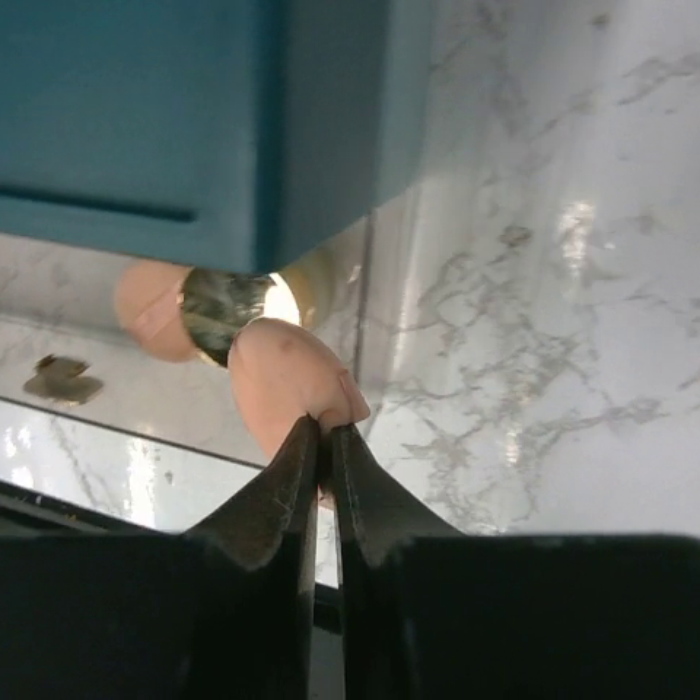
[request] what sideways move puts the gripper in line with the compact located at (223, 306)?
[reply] 4.2 centimetres to the left
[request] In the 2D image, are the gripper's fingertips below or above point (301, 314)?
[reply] below
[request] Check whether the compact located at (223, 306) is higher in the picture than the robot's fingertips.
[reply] yes
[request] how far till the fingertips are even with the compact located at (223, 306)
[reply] 8.6 centimetres
